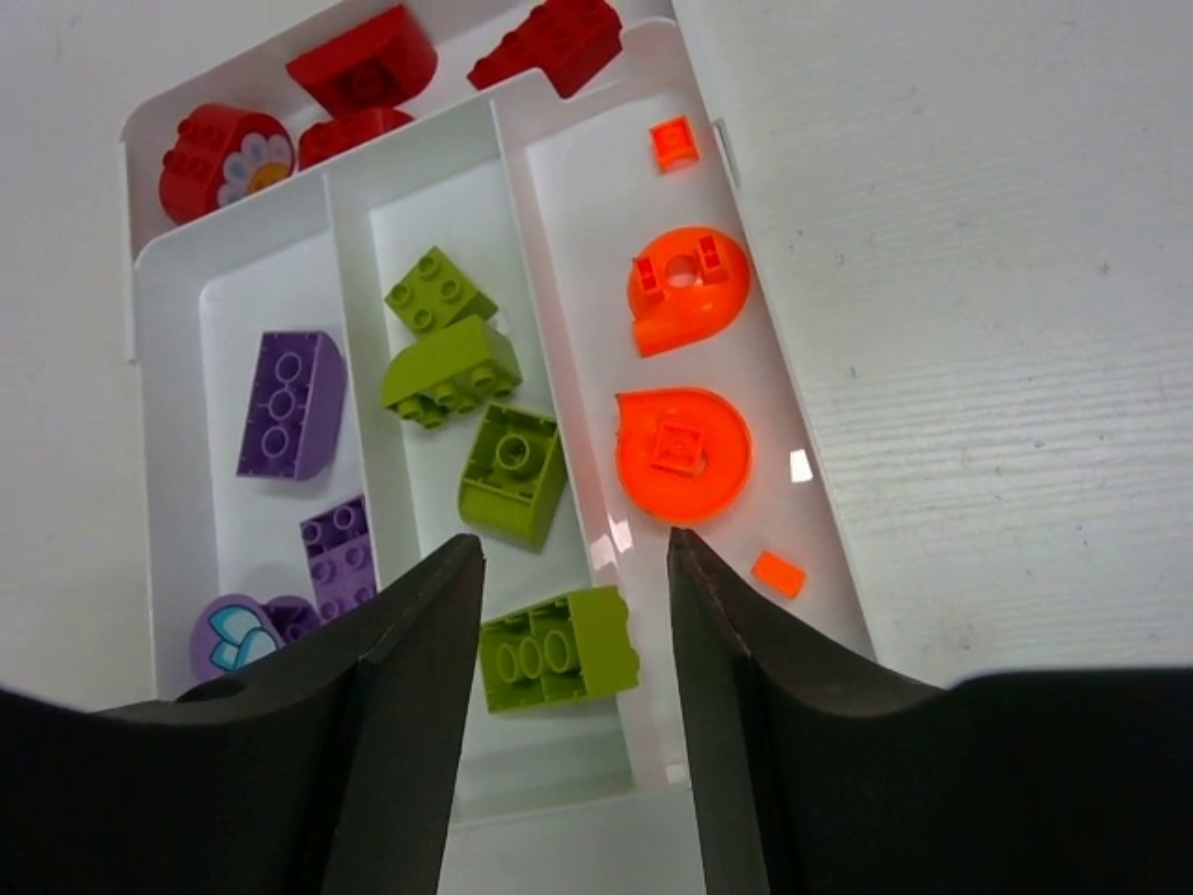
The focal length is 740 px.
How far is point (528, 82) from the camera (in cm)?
28.8
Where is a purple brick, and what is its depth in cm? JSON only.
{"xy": [295, 401], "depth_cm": 30.4}
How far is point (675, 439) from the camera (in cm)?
25.8
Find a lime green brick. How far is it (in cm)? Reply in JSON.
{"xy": [562, 651], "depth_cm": 23.2}
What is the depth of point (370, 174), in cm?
31.6
